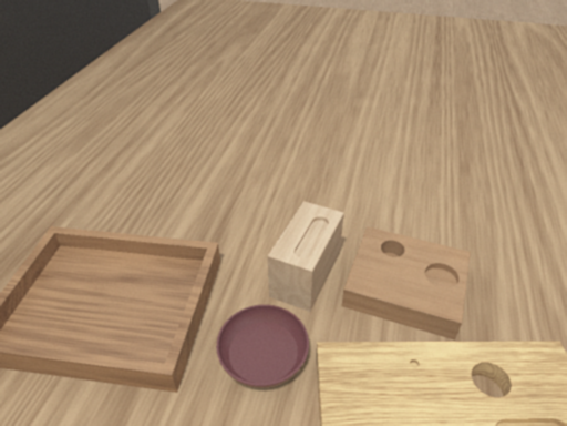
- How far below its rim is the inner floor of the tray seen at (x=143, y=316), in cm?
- about 1.6 centimetres
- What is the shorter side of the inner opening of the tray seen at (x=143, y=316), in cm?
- about 10.7 centimetres
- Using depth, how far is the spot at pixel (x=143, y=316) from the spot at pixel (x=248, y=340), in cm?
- about 8.3 centimetres
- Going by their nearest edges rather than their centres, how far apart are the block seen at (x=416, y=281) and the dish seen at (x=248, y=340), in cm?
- about 4.1 centimetres
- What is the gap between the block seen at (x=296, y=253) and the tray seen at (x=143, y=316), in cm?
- about 4.8 centimetres
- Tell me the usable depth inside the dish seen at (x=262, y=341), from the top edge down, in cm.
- about 1.2 centimetres
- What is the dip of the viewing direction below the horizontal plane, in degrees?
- about 41 deg
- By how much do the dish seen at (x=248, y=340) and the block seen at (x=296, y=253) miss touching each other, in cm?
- about 1.5 centimetres
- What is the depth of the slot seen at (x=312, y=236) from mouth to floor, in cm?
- about 0.4 centimetres
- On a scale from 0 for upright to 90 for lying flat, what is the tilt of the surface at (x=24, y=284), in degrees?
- about 3 deg
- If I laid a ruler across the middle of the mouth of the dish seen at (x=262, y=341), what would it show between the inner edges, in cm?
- about 6.3 centimetres
